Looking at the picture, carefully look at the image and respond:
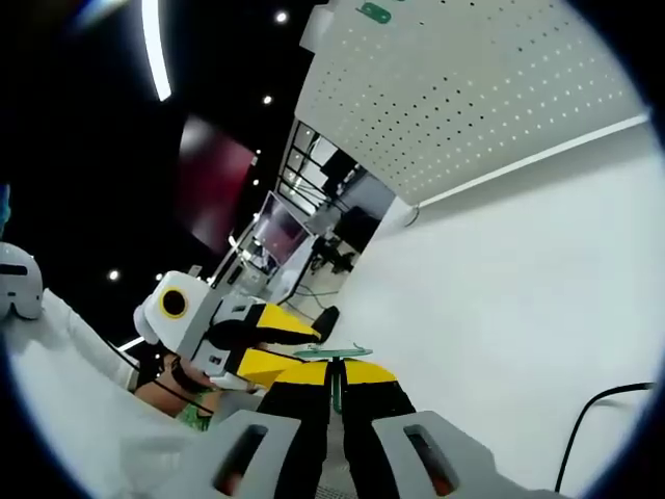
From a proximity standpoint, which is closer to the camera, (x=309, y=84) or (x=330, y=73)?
(x=330, y=73)

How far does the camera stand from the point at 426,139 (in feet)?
1.052

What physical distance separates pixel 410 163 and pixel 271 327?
39.6 centimetres

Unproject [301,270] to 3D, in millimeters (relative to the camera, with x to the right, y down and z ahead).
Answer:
(-108, 44, 692)

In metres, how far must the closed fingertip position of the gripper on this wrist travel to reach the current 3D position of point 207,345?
0.133

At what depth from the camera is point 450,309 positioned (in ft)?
0.774

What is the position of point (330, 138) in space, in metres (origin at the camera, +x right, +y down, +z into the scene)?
(-0.011, -0.269, 0.449)

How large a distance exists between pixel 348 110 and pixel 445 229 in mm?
284

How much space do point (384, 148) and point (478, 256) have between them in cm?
27.9

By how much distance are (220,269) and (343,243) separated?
3389mm

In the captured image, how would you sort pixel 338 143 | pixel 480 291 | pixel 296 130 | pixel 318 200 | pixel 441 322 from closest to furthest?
pixel 480 291
pixel 441 322
pixel 338 143
pixel 296 130
pixel 318 200

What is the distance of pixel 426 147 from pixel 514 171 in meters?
0.165

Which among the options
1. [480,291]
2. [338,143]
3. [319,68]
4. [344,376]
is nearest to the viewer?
[344,376]

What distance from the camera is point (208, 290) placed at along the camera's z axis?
0.184 metres

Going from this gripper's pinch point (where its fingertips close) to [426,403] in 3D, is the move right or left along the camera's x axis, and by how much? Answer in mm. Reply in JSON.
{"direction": "right", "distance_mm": 81}

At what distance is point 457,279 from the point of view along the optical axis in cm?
25.6

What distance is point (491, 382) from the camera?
0.131 metres

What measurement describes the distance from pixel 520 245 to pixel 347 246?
149.53 inches

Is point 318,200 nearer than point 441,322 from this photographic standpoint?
No

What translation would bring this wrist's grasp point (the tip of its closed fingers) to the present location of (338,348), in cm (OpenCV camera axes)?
(-0.7, 12.4, 27.5)

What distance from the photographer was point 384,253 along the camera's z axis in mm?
509

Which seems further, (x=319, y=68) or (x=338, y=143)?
(x=338, y=143)

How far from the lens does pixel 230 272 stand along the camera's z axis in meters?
5.352

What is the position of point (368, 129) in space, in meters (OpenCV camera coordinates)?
(0.063, -0.248, 0.372)

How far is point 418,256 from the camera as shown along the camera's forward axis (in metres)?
0.375

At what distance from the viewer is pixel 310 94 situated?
0.351 meters

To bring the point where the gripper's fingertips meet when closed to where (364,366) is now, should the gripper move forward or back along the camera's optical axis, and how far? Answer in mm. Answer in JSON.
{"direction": "back", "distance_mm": 33}
